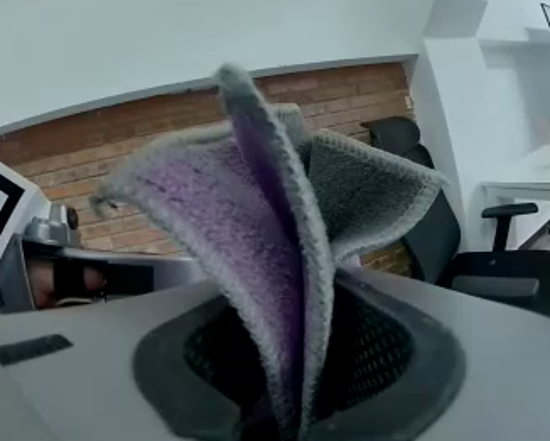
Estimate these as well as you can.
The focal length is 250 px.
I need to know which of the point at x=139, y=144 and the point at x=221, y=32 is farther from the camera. point at x=139, y=144
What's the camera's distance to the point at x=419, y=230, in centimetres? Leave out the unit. 85.6
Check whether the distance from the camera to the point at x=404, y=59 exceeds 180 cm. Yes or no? no
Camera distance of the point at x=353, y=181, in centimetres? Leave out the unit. 9.3
